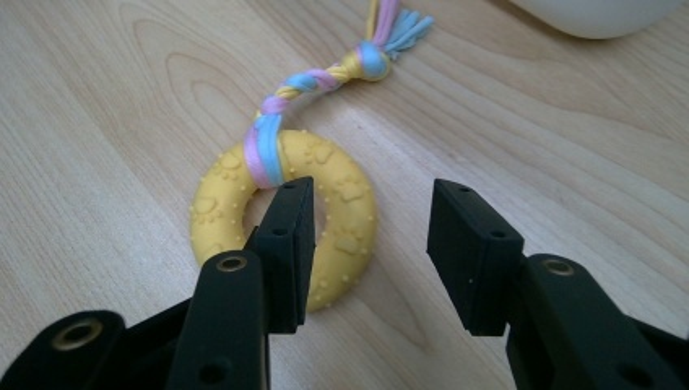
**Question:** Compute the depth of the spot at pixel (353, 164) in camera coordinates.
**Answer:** 132 millimeters

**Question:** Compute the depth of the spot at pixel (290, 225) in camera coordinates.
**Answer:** 78 millimeters

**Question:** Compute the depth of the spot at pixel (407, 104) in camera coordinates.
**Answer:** 157 millimeters

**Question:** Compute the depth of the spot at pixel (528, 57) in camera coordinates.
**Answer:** 162 millimeters

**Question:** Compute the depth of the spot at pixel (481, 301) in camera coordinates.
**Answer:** 76 millimeters

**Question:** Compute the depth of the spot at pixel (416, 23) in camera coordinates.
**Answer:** 168 millimeters

